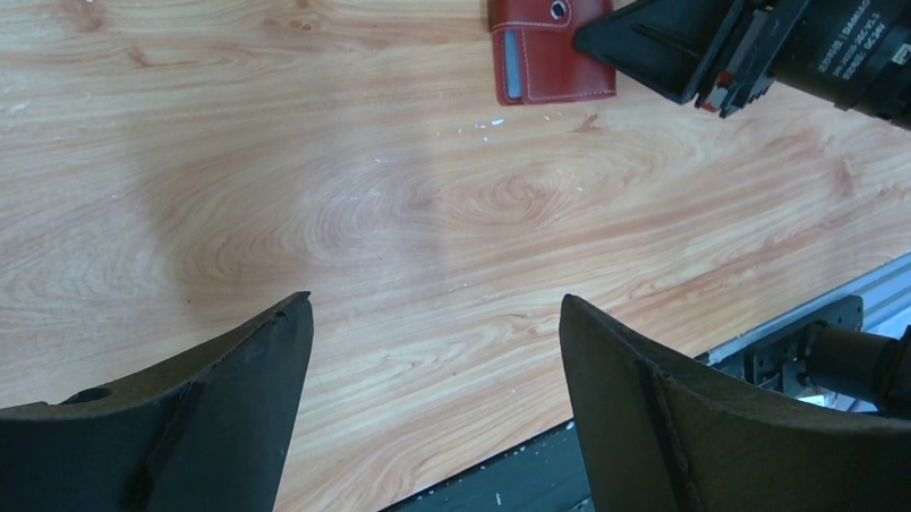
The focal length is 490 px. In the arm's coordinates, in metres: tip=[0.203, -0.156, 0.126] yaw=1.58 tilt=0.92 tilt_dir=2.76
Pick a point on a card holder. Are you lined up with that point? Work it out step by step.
Card holder: pixel (551, 31)
Where the gripper would land if lowered straight down: (331, 263)
Offset right in the image ≈ 0.123 m
Offset up in the image ≈ 0.134 m
Image right, in the arm's axes = (cos(yaw), sin(yaw)) = (cos(1.58), sin(1.58)) = (-0.009, 1.000)
Image up, in the arm's axes = (-sin(yaw), cos(yaw)) = (-1.000, -0.009)
Move = offset right × image right + offset up × image up = 0.123 × (-0.009, 1.000) + 0.134 × (-1.000, -0.009) = (-0.135, 0.122) m
Goal = tip + move = (0.203, -0.156) + (-0.135, 0.122) = (0.068, -0.034) m
Distance to move = √((-0.135)² + 0.122²) = 0.182 m
Lined up (within 0.02 m)? 0.182 ≥ 0.02, so no
